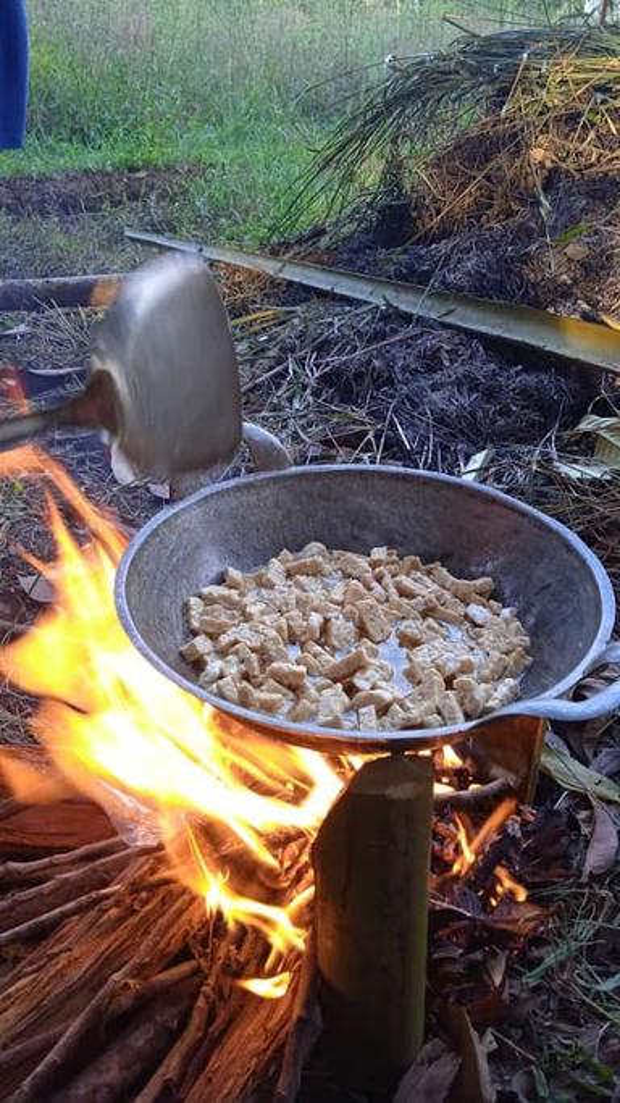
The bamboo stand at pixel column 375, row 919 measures 81 mm across.
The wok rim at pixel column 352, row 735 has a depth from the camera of 1060 mm.
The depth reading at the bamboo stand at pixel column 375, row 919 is 1139 mm.
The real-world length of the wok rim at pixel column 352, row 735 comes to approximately 342 mm.
